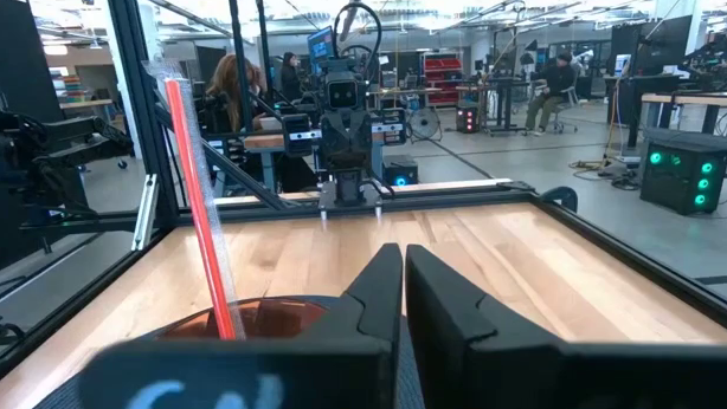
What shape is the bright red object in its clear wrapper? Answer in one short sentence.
It is long, thin and straight.
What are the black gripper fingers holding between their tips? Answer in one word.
Nothing
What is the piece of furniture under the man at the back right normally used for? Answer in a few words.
Sitting on
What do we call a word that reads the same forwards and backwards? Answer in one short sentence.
It is called a palindrome.
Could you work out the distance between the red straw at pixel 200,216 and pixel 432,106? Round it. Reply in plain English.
The real-world distance between the red straw at pixel 200,216 and pixel 432,106 is approximately 435 cm.
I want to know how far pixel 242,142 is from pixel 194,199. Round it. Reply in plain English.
Straight-line distance, pixel 242,142 to pixel 194,199: 163 cm.
